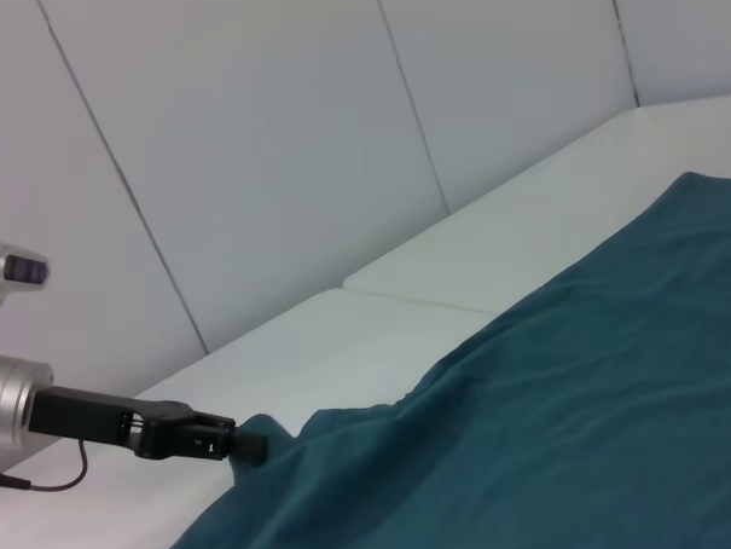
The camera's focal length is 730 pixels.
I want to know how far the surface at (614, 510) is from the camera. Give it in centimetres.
Looks like 37.5 cm.
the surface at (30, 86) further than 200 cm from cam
no
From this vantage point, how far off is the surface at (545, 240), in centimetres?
I'd say 78.5 cm.
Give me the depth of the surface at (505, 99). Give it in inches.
Maybe 41.8 in.
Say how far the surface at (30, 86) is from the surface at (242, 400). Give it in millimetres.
approx 387 mm
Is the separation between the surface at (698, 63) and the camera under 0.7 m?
no
